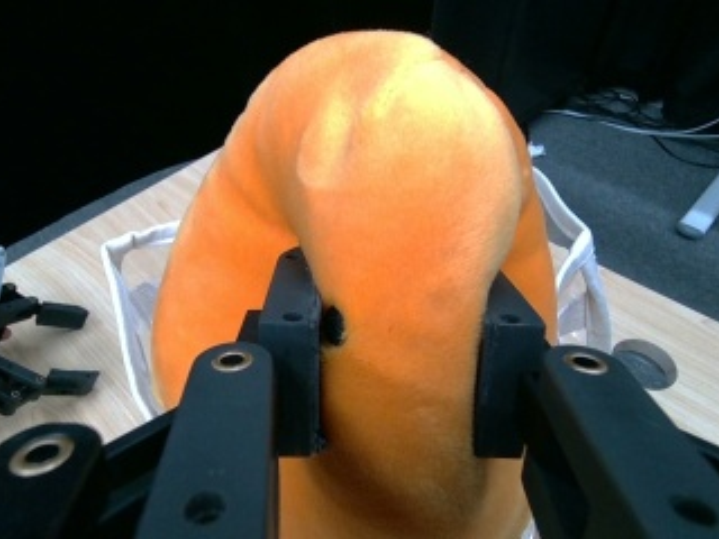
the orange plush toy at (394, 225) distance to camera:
7.5 cm.
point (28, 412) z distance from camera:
39.6 cm.
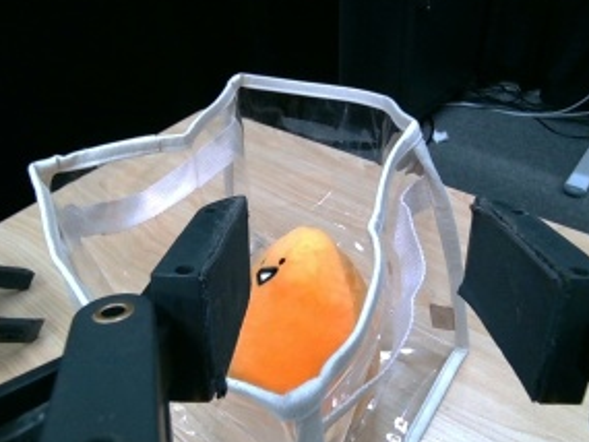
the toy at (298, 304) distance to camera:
27.8 cm.
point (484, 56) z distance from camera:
194.5 cm.
